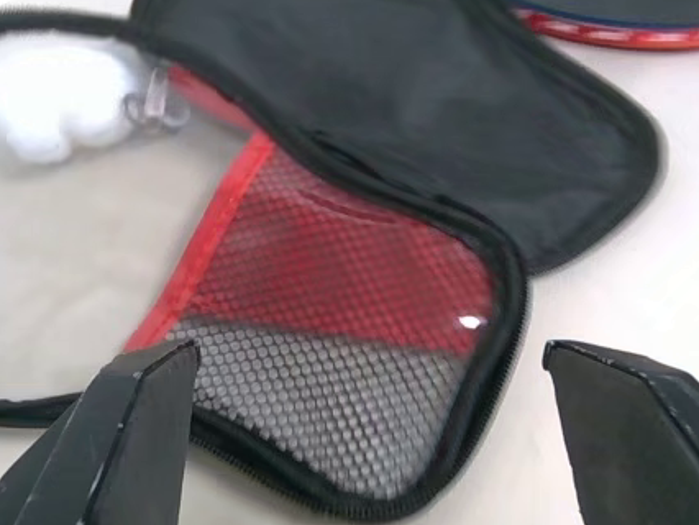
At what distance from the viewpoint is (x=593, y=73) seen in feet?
0.99

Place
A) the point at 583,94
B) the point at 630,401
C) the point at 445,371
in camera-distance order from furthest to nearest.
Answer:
the point at 583,94 → the point at 445,371 → the point at 630,401

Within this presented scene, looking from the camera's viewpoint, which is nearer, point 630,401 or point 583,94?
point 630,401

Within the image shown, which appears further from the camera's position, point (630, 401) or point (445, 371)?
point (445, 371)

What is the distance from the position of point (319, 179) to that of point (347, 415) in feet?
0.29

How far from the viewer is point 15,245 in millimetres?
244

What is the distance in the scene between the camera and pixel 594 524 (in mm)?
86

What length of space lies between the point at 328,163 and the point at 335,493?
0.397 feet

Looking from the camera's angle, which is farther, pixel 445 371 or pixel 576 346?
pixel 445 371

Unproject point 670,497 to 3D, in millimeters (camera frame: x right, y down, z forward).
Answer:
(34, 25, 69)

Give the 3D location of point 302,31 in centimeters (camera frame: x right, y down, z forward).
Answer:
(-2.3, -11.3, 32.4)

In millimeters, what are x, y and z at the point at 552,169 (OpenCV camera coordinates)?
(81, -37, 265)

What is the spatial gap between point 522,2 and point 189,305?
235mm

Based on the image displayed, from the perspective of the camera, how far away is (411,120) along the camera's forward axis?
28.3cm

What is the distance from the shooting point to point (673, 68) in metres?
0.31

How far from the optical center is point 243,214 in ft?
0.77

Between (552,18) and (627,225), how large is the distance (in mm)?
130

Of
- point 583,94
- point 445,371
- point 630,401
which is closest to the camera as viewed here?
point 630,401

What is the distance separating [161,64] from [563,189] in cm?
17.6

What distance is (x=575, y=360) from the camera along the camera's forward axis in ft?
0.32

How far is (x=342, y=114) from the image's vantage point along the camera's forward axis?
0.28 meters

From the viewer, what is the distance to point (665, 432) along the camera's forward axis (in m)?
0.07

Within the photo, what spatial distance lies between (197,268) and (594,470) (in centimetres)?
16.7
